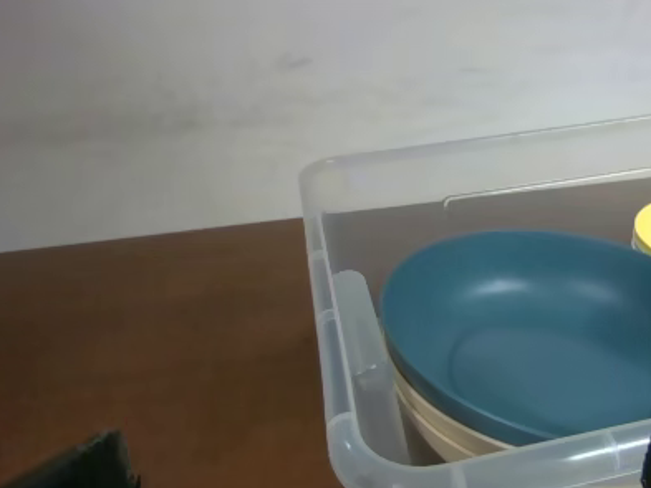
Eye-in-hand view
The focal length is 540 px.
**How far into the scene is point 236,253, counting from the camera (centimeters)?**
56.5 cm, roughly.

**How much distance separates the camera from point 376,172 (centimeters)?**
That's 37.3 cm.

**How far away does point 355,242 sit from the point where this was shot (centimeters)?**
It's 39.7 cm away.

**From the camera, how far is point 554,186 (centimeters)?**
Maybe 38.4 cm.

